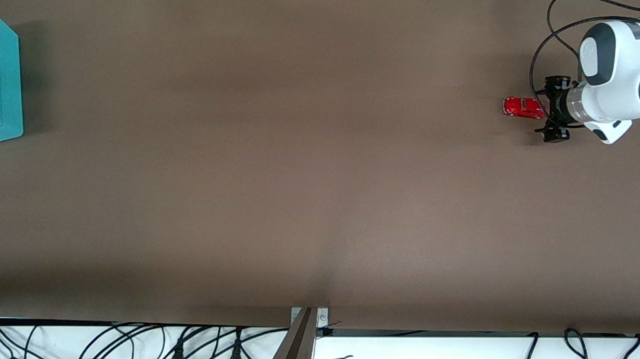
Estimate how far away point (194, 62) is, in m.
1.160
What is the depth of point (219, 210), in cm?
103.4
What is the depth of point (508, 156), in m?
1.076
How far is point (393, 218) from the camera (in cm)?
103.1
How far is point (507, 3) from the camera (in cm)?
121.0
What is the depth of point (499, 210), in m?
1.034
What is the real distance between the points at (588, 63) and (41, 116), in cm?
123.3
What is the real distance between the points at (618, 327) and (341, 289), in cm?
61.0
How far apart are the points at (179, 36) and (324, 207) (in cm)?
60.2
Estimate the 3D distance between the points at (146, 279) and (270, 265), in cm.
28.0
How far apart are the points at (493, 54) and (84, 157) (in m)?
1.083
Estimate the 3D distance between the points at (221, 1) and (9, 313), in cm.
90.0
